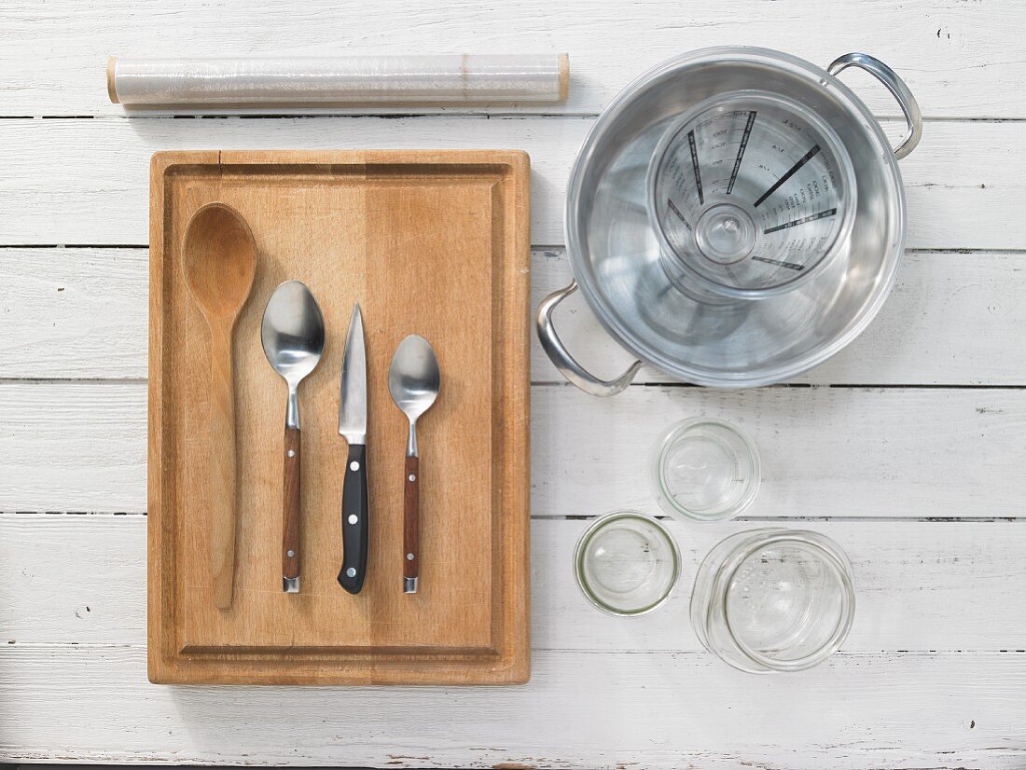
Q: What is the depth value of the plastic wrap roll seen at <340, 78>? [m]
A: Around 0.652 meters.
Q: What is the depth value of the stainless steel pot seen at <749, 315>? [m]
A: Around 0.640 meters.
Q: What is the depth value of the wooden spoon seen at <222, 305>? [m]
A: Around 0.648 meters.
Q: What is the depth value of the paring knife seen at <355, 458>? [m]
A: Around 0.638 meters.
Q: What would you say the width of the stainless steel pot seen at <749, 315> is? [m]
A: roughly 0.283 meters
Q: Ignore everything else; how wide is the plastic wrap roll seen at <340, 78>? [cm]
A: 3.0 centimeters, roughly.
